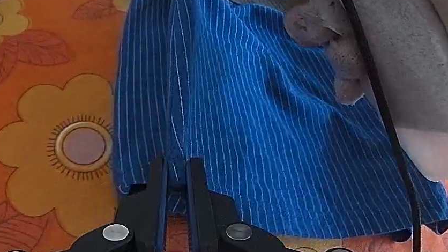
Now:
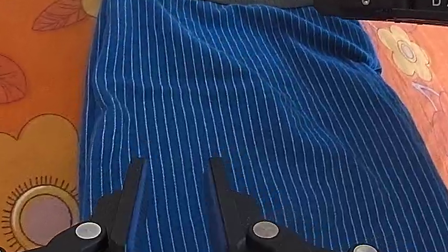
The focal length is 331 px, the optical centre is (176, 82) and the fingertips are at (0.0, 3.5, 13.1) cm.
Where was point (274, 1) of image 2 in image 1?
[273, 5]
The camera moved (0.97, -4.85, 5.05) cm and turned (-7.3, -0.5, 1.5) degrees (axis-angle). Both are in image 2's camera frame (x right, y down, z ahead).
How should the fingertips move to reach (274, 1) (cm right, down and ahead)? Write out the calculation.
Match in image 1: (273, 5)
Lens distortion: small
With the camera's turn undone = (273, 5) rotated by (7.3, 0.5, -1.5) degrees = (277, -44)
Shift in y = -44 - 1 = -45 px
Pixels from centre = -44 - 82 = -126 px
Depth = (focal length * move down - pixels from centre * move ahead) / shift = (331 * (-4.85) - (-126) * 5.05) / (-45) = (-1605.35 - (-636.3)) / (-45) = -969.05 / (-45) = 21.5 cm
Right of the camera ≈ 6.7 cm
Down from the camera ≈ -5.6 cm
From the fingertips = (right, down, depth) - fingertips = (6.7, -5.6, 21.5) - (0.0, 3.5, 13.1) = (6.7, -9.1, 8.4) cm
If I closed now, would that point be between the fingertips? no
